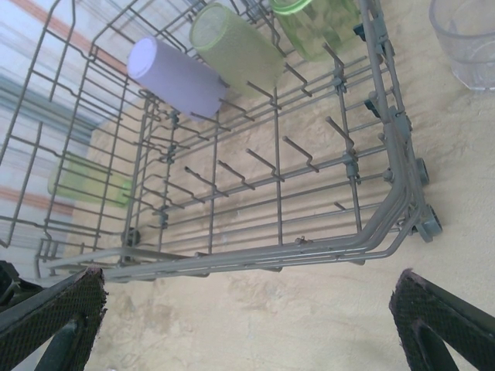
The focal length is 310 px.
Based on the photo, the length of the paler yellow-green cup seen at (229, 44) is estimated at 130 millimeters.
In this image, the depth of the paler yellow-green cup seen at (229, 44) is roughly 344 millimeters.
Width-wise, the paler yellow-green cup seen at (229, 44) comes in at 68 millimeters.
